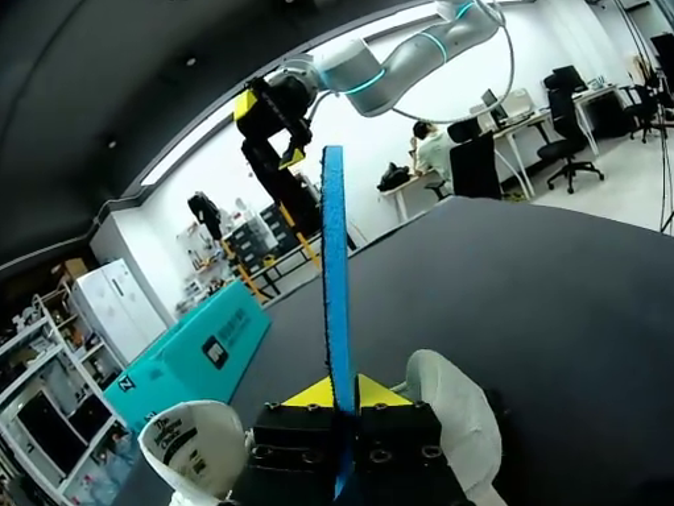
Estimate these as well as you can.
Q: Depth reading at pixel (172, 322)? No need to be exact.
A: About 2.9 m.
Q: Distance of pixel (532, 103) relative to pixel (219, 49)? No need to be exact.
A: About 4.0 m.
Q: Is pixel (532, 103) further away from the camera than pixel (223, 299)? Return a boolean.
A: True
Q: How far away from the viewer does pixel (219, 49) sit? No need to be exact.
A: About 2.4 m.
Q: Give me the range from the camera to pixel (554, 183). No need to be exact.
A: About 2.3 m.
